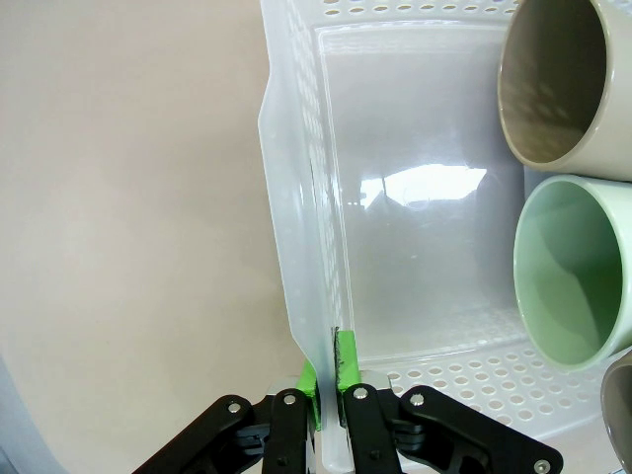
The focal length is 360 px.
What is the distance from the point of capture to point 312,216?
0.400 ft

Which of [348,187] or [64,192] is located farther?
[64,192]

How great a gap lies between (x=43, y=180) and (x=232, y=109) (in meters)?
0.167

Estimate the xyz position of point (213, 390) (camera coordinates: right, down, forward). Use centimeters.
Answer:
(-7.4, 10.8, 23.8)

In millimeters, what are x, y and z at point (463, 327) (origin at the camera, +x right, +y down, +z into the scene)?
(91, 53, 204)

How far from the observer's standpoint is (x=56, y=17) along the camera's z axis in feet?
0.604

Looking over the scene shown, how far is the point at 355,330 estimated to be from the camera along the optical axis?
0.211 m

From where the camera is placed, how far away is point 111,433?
273mm

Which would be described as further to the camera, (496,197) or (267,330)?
(267,330)

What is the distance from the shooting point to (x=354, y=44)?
0.567 feet

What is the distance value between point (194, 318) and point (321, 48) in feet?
0.601

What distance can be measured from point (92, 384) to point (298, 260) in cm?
27.2

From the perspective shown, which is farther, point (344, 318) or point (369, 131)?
point (344, 318)

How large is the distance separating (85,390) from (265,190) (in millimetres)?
257

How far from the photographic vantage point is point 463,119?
0.177 metres

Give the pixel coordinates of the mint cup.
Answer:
(583, 272)

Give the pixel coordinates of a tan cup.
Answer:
(558, 83)

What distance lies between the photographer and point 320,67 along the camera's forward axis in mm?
177

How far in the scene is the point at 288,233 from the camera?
0.110 metres
